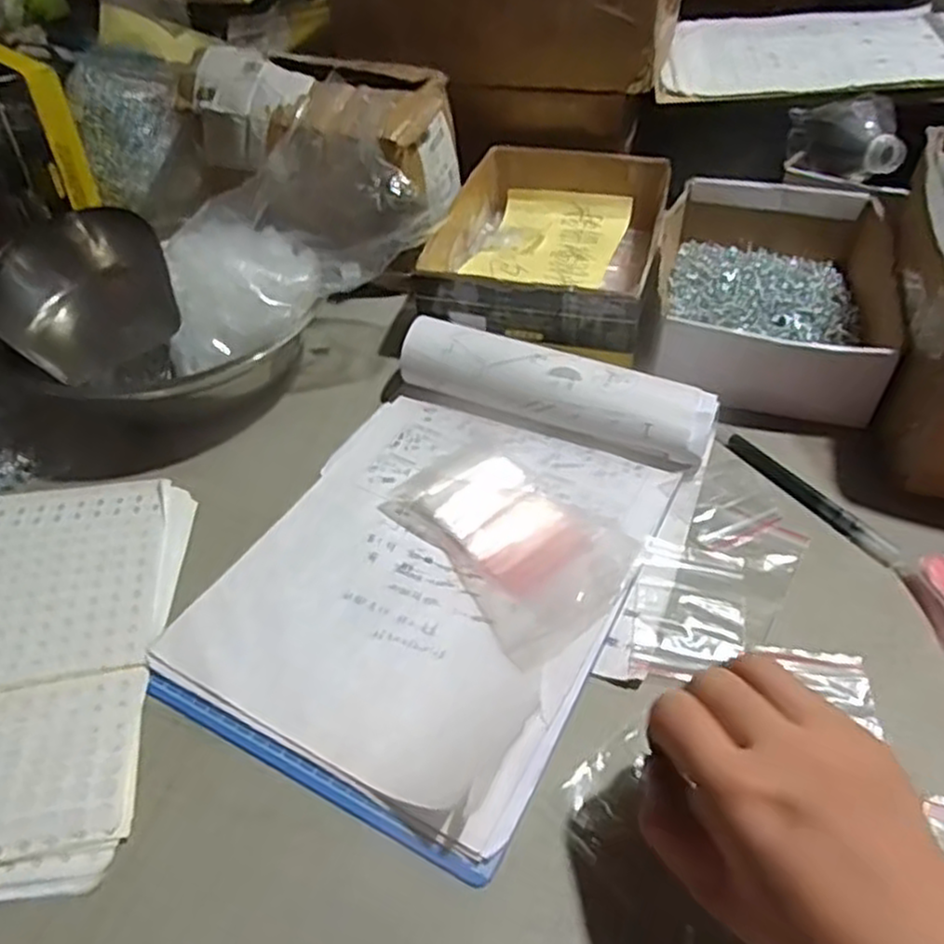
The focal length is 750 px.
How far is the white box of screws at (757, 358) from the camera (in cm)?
59.4
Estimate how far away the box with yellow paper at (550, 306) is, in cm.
64.1
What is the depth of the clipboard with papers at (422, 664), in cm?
44.2
